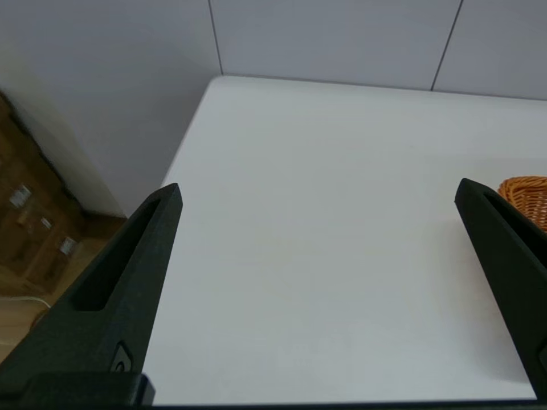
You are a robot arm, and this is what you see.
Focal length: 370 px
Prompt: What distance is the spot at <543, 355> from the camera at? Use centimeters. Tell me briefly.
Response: The camera is separated from the spot at <543, 355> by 7.7 centimeters.

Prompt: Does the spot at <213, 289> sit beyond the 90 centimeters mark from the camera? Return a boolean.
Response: False

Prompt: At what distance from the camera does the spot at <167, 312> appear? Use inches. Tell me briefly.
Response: From where the picture was taken, the spot at <167, 312> is about 17.3 inches away.

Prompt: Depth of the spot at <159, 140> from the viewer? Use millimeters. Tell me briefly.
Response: Measured from the camera, the spot at <159, 140> is 950 millimeters away.

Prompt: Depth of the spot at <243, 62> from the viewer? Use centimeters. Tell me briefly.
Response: The spot at <243, 62> lies at roughly 71.1 centimeters from the camera.

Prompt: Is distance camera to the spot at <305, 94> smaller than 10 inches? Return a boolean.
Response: False

